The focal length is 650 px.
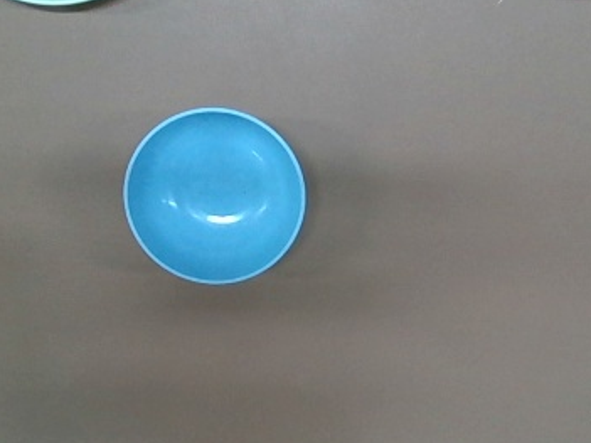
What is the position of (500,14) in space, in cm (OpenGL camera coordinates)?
(16.1, 16.3, -51.0)

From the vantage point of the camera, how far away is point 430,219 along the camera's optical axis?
0.551 meters

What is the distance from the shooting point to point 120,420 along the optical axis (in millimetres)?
589

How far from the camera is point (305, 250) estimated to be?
0.554m

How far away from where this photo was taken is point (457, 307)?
572 mm

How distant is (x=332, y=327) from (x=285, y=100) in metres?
0.201

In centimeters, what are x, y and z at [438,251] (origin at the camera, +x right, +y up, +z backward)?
(12.3, -2.6, -55.9)

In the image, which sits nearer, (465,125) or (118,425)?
(465,125)

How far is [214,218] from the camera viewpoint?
53.5 centimetres

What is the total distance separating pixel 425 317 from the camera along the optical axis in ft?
1.880

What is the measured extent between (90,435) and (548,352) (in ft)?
1.388

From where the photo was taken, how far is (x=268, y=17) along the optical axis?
1.660 ft

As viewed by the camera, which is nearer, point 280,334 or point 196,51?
point 196,51

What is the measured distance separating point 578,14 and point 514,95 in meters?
0.079

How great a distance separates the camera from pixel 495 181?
0.544 metres

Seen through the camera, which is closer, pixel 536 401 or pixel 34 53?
pixel 34 53

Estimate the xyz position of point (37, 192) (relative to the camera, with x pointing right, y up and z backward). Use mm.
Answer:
(-210, 23, -535)

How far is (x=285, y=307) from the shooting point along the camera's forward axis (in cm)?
56.7

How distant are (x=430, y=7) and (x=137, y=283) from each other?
329 millimetres

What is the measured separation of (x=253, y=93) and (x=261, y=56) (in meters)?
0.029

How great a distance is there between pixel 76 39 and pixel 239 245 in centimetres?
20.3
